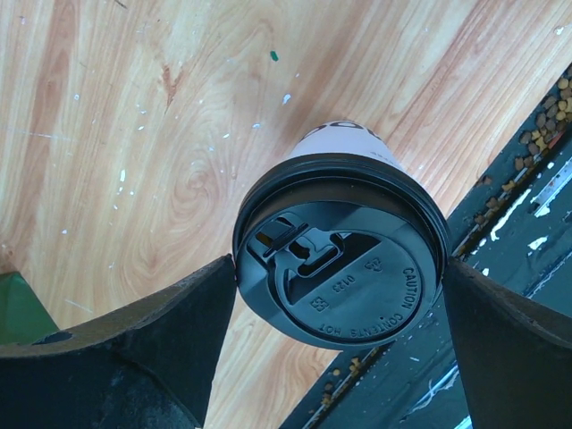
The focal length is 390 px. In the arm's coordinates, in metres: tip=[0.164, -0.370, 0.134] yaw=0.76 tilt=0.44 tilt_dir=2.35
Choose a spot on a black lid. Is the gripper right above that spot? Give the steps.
Black lid: pixel (340, 240)
Where the gripper would land: (339, 263)
Error right in the picture ≈ 0.000 m
Error up in the picture ≈ 0.011 m
Picture right, in the arm's axes = (cos(yaw), sin(yaw)) = (cos(0.76), sin(0.76)) = (0.725, 0.689)
Picture up, in the arm's axes = (-sin(yaw), cos(yaw)) = (-0.689, 0.725)
Move = error right × picture right + error up × picture up = 0.000 × (0.725, 0.689) + 0.011 × (-0.689, 0.725) = (-0.008, 0.008) m
Target = tip + move = (0.164, -0.370) + (-0.008, 0.008) = (0.156, -0.362) m
Distance to move = √((-0.008)² + 0.008²) = 0.011 m
Lined up (within 0.02 m)? 0.011 < 0.02, so yes
